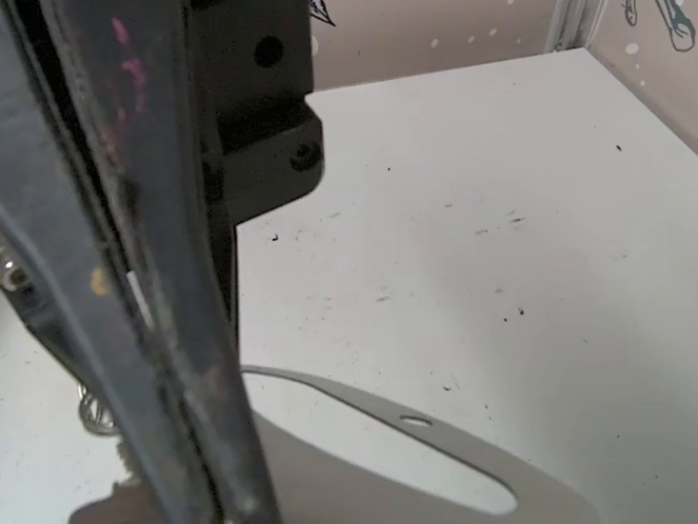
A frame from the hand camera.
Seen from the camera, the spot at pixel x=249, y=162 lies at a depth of 134mm.
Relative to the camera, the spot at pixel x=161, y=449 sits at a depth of 68mm.
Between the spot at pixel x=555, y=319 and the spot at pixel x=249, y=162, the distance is 441mm.
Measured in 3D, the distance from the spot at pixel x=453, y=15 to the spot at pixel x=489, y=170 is 249mm.
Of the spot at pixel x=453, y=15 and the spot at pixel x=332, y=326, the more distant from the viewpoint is the spot at pixel x=453, y=15.
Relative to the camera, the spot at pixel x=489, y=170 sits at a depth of 642mm.
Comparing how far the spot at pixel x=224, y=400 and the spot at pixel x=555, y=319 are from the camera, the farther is the spot at pixel x=555, y=319.
